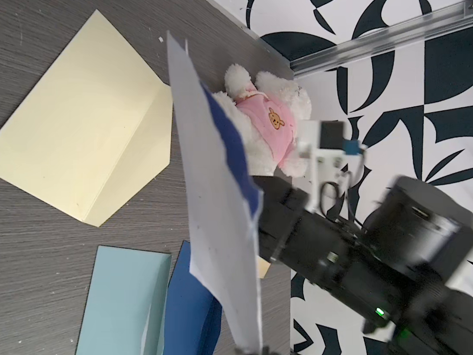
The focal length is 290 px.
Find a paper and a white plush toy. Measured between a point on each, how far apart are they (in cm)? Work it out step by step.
Paper: pixel (80, 147), depth ≈ 34.5 cm
White plush toy: pixel (264, 113), depth ≈ 52.1 cm
Offset in the image plane ≈ 24.3 cm
Depth offset = 52.1 - 34.5 = 17.6 cm
Distance = √(offset in the image plane² + depth offset²) = √(24.3² + 17.6²) = 30.0 cm
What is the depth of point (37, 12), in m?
0.313
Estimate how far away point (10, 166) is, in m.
0.292
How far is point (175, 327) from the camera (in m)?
0.451
